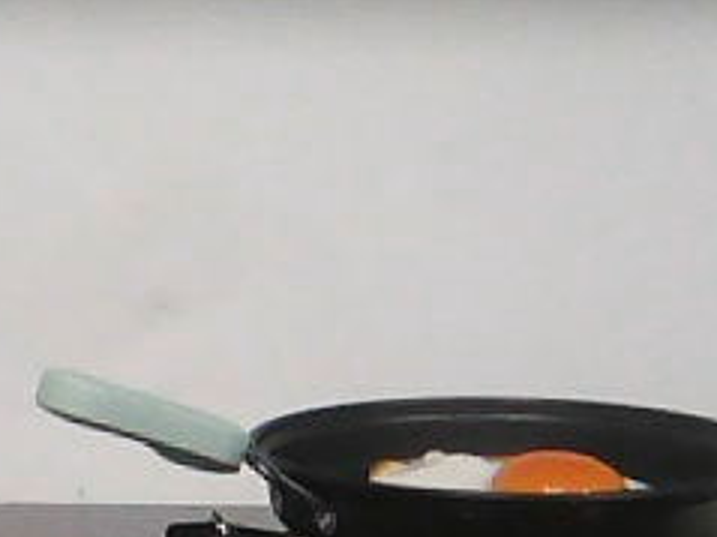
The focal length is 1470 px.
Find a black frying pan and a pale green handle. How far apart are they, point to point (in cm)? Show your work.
Black frying pan: pixel (589, 529), depth ≈ 39.7 cm
Pale green handle: pixel (202, 439), depth ≈ 41.3 cm
Offset across the image ≈ 10.7 cm
Depth offset = 41.3 - 39.7 = 1.6 cm
Distance = √(offset across the image² + depth offset²) = √(10.7² + 1.6²) = 10.8 cm
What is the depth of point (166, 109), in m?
0.721
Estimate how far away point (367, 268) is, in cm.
73.6
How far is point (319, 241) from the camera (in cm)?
73.4
